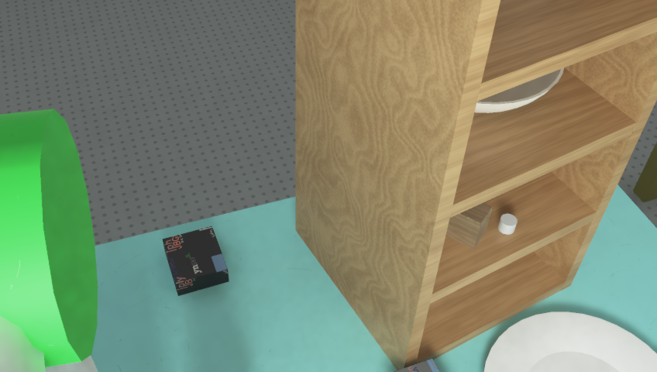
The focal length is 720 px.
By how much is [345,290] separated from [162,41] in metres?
2.134

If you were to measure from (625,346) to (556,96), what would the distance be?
0.339 metres

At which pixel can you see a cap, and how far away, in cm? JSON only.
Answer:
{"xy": [507, 224], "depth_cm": 80.5}

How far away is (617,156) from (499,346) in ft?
0.881

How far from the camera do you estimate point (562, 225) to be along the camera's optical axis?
0.827 metres

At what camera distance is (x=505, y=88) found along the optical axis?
576 mm

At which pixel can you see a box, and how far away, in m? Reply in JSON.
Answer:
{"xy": [195, 260], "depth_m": 0.935}

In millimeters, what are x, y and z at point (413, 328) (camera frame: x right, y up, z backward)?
(93, -157, -784)

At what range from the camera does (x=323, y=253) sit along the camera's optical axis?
3.108 feet

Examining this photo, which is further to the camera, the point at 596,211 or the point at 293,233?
the point at 293,233

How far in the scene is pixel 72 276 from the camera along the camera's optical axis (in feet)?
0.885

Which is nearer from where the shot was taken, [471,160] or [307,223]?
[471,160]

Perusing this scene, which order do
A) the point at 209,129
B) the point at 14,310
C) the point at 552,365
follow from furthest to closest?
the point at 209,129 → the point at 552,365 → the point at 14,310

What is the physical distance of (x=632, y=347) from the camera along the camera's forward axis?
883 mm

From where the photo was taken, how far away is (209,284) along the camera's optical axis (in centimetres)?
93.5

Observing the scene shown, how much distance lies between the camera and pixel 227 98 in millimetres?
2590

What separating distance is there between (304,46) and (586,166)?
354mm

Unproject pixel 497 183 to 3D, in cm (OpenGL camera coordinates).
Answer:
(16.0, 0.3, -67.5)

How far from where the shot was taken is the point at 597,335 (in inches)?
35.23
